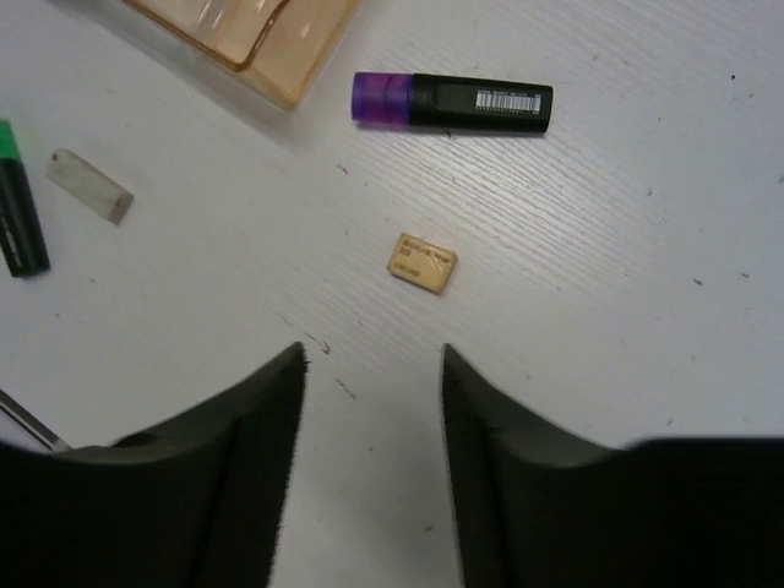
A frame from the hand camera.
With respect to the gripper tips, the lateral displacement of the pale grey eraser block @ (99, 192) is 0.174 m left.
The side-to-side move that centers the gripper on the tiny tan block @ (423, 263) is 0.022 m right.
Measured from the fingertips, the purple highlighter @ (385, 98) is 0.163 m away.
